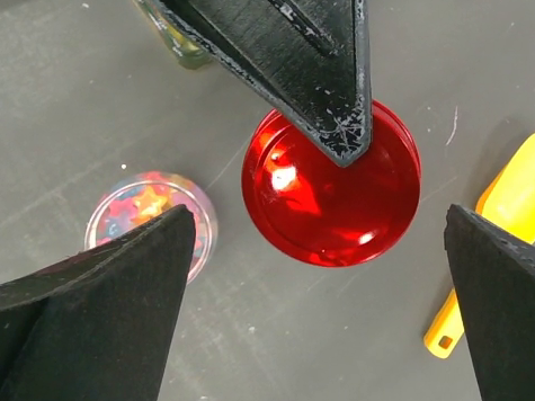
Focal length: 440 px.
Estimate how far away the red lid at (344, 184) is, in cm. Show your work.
Actual size ~ 6.1 cm
Edges: (244, 194), (419, 178)
Size in the image = sqrt((419 - 244)**2 + (194 - 178)**2) = 176 px
Distance = focal length * actual size / size in the image = 440 * 6.1 / 176 = 15.2 cm
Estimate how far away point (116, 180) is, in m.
0.341
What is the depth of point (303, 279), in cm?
38.0
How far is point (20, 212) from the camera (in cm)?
32.0
